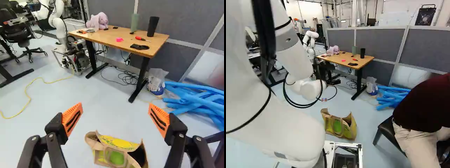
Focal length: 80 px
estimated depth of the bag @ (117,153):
61.2 centimetres
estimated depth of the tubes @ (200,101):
82.2 centimetres
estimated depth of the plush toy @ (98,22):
96.8 centimetres
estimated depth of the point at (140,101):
115.4 centimetres
